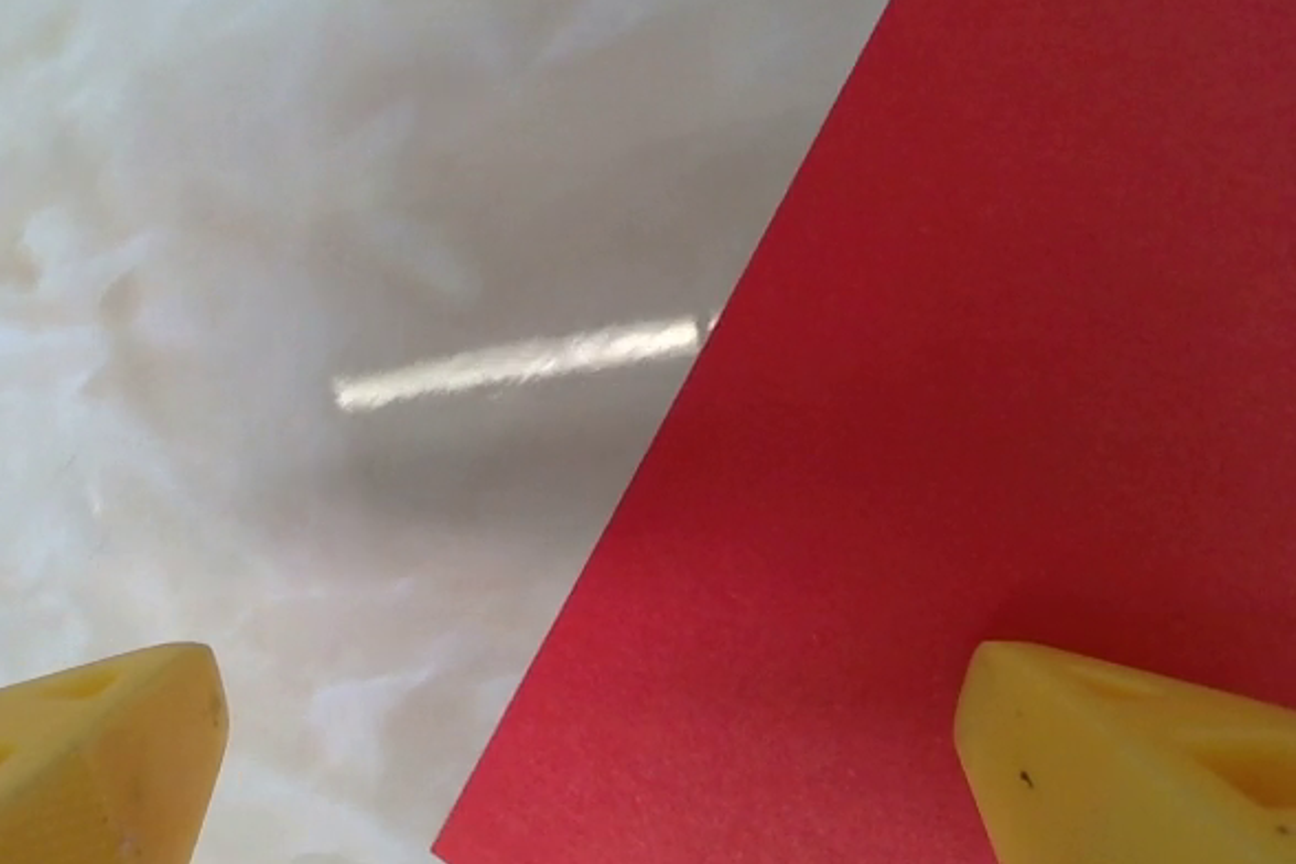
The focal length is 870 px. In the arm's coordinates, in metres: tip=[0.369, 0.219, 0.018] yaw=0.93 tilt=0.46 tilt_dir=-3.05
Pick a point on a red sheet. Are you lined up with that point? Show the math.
Red sheet: pixel (984, 404)
Where the gripper would land: (620, 649)
Gap right in the image: about 0.038 m
Gap up in the image: about 0.031 m
Image right, in the arm's axes = (cos(yaw), sin(yaw)) = (cos(0.93), sin(0.93)) = (0.598, 0.802)
Image up, in the arm's axes = (-sin(yaw), cos(yaw)) = (-0.802, 0.598)
Move = gap right * image right + gap up * image up = 0.038 * (0.598, 0.802) + 0.031 * (-0.802, 0.598) = (-0.002, 0.049) m
Target = tip + move = (0.369, 0.219) + (-0.002, 0.049) = (0.367, 0.268) m
Length of the move = sqrt((-0.002)^2 + 0.049^2) = 0.049 m
Lined up (within 0.02 m)? 0.049 >= 0.02, so no
